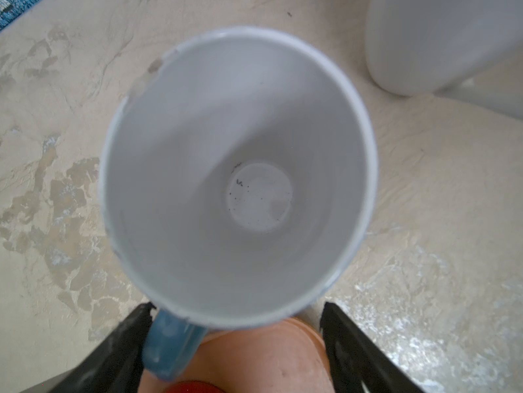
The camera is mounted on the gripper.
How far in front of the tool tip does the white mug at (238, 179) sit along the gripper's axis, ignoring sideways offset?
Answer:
Approx. 93 millimeters.
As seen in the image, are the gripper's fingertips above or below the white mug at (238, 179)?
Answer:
Below.
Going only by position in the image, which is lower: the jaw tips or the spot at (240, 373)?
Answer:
The spot at (240, 373).
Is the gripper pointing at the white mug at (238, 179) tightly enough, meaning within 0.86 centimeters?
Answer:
no
